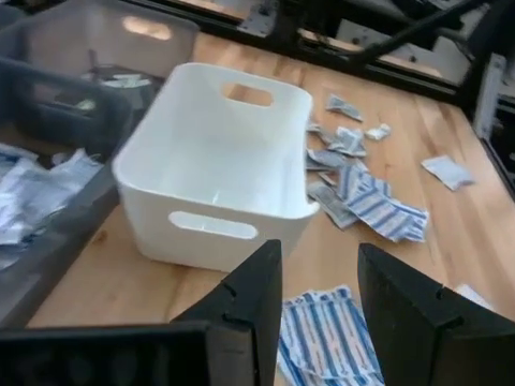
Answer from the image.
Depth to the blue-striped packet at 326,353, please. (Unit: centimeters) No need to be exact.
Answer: 24 cm.
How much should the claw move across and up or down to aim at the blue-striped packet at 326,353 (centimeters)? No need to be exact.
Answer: Right by 1 cm; down by 13 cm.
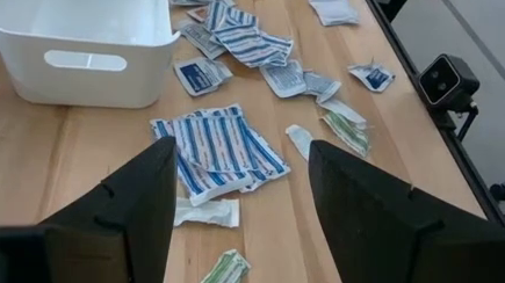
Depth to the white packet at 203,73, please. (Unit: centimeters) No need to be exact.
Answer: 38 cm.
